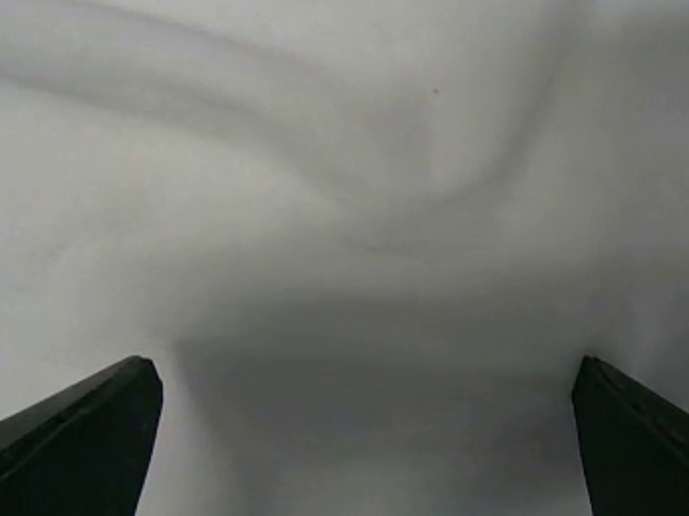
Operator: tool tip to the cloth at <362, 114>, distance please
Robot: 5.0 cm
